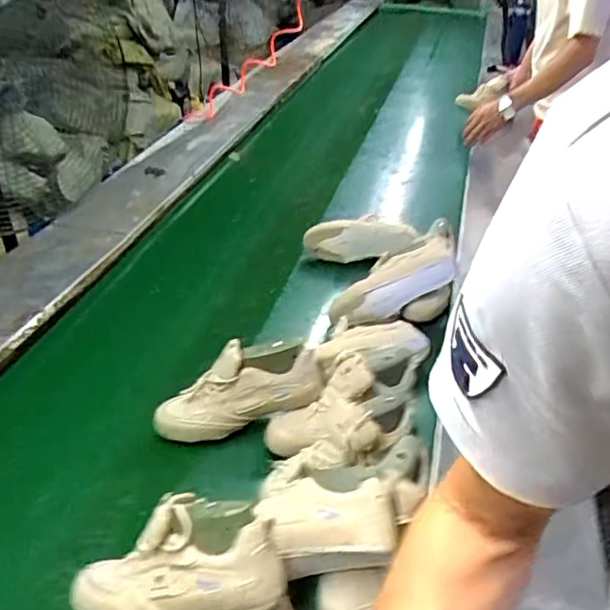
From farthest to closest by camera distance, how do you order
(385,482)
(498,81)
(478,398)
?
1. (498,81)
2. (385,482)
3. (478,398)

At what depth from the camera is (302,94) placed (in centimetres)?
240.1

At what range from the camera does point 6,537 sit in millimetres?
803

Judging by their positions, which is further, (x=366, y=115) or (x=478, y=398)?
(x=366, y=115)

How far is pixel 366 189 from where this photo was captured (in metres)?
1.73

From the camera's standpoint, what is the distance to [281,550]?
0.71 m

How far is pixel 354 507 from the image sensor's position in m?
0.70

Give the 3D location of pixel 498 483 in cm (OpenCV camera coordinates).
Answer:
(11.0, 10.2, 33.6)

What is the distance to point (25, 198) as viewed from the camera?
2404 mm

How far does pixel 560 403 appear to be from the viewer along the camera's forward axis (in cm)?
26.5

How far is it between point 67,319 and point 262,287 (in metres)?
0.41

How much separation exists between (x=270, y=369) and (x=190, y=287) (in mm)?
435

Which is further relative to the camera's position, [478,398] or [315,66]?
[315,66]

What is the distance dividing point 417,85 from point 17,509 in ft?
7.96

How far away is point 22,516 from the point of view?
2.737ft

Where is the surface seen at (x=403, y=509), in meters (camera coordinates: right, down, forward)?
(0.128, 0.264, 0.761)

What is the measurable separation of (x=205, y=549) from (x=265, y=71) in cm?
194.7

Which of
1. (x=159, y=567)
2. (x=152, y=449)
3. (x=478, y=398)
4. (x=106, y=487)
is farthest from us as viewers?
(x=152, y=449)

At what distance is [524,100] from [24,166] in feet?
5.88

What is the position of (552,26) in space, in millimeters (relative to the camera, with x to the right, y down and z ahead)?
(743, -834, 1764)

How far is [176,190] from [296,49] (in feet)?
4.07

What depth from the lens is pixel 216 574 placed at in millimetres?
637

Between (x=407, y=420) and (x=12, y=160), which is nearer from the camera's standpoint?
(x=407, y=420)
